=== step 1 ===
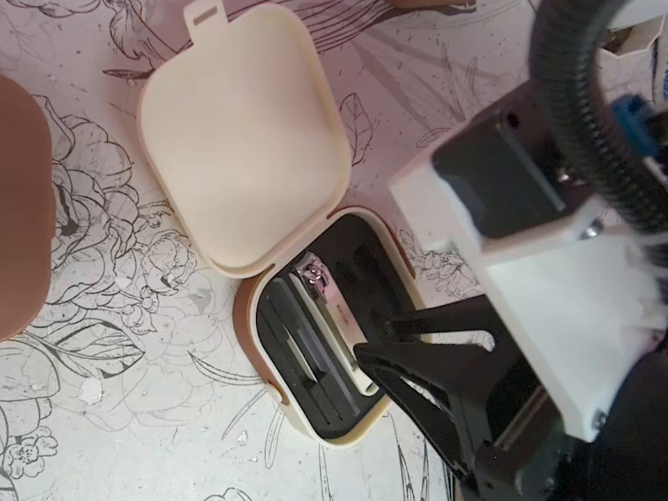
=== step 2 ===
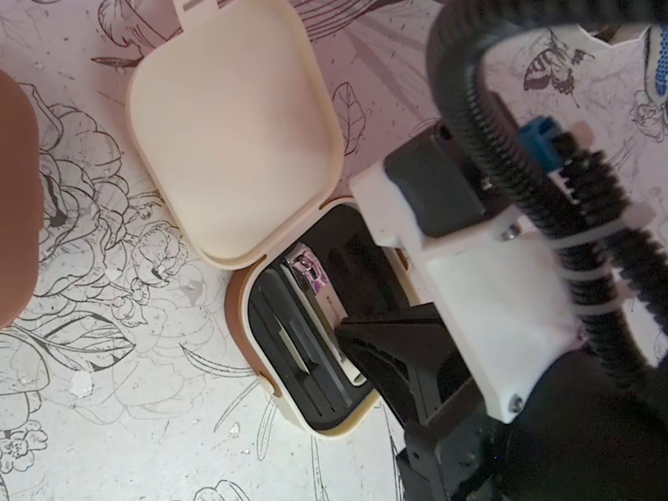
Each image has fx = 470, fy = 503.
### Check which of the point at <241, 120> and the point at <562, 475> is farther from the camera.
point at <241, 120>

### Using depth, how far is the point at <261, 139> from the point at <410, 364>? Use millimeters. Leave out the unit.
138

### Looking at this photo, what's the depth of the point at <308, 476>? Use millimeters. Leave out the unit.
278

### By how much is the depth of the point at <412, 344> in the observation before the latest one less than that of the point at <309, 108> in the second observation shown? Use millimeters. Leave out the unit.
57

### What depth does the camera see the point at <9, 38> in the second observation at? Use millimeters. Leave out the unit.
189

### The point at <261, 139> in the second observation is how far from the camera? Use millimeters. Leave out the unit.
266

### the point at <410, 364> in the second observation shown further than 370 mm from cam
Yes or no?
No.

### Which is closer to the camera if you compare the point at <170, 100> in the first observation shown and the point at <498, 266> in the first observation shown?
point at <498, 266> in the first observation shown

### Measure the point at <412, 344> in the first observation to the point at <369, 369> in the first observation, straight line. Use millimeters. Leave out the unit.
29

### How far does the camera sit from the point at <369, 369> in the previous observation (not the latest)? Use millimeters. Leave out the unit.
247

